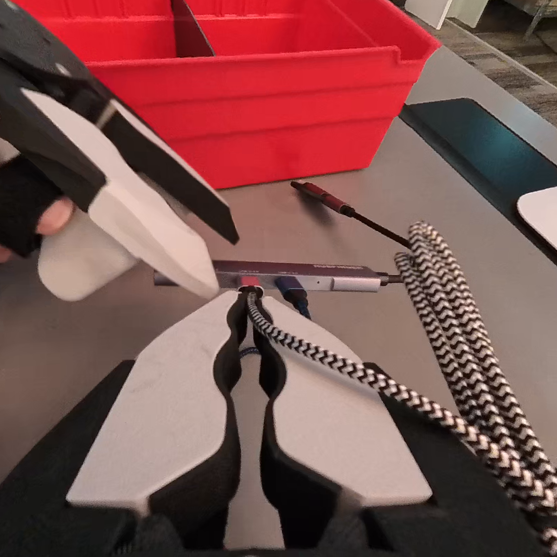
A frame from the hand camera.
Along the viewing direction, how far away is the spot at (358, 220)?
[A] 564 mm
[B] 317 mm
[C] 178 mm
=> B
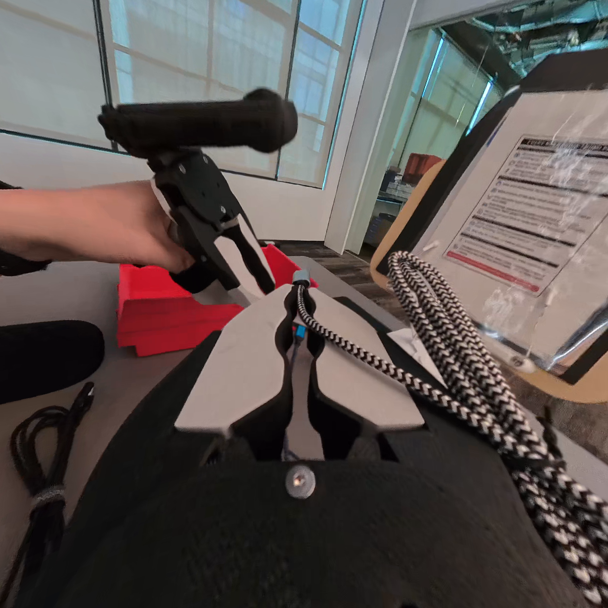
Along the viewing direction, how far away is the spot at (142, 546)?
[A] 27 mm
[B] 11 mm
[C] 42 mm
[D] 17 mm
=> C
